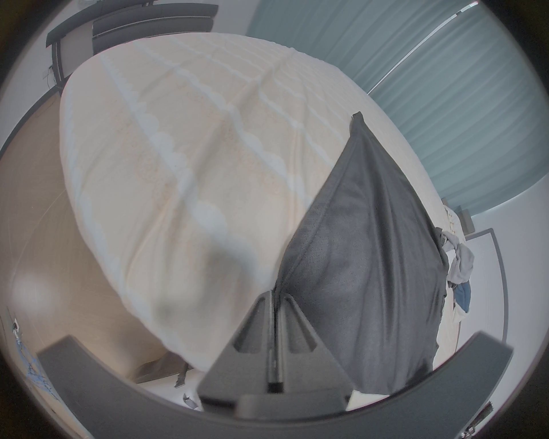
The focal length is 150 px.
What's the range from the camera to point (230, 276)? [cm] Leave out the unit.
8.3
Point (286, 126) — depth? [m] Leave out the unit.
0.152
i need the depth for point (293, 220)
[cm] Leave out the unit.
11.4
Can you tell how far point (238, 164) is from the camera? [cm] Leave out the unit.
11.0
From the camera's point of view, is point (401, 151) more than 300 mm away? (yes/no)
yes
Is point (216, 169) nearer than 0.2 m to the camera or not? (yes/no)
yes
